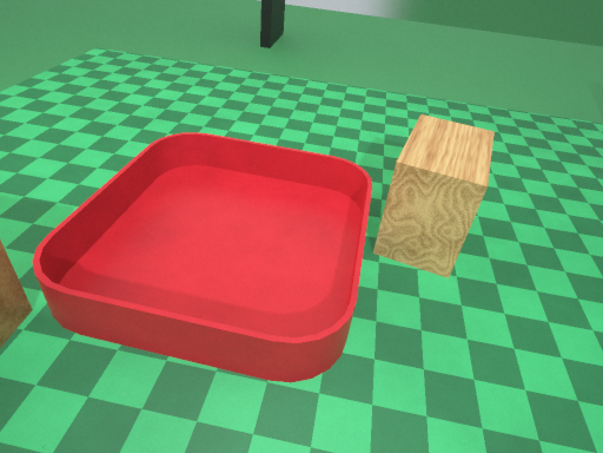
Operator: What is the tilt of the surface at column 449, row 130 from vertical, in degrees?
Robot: 90
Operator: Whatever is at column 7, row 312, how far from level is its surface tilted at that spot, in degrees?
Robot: 90
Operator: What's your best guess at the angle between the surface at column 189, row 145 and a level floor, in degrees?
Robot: 90
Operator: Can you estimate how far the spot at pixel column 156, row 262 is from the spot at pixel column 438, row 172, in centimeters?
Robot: 18.8
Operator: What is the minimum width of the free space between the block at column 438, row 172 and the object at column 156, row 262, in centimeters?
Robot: 0.9
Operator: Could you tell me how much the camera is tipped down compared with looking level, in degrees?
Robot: 38
